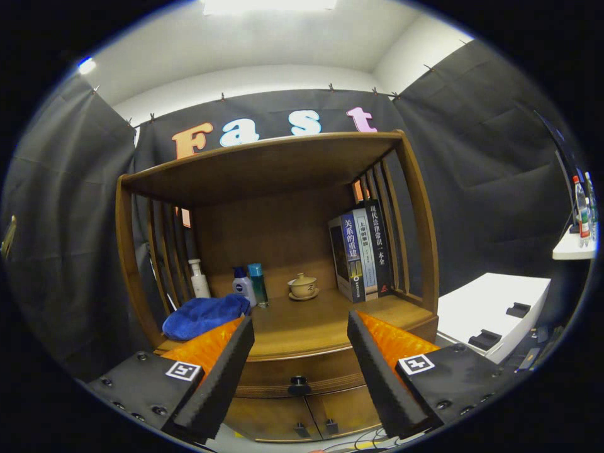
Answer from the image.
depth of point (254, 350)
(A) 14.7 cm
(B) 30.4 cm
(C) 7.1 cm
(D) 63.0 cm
(B)
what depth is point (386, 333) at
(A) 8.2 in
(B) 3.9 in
(B)
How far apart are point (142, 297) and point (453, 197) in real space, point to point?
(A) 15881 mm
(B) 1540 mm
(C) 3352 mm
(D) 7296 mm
(B)
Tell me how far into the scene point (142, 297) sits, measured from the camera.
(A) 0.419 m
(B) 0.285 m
(B)
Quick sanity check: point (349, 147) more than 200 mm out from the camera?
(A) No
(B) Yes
(B)
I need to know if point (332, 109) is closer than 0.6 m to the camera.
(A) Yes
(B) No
(B)
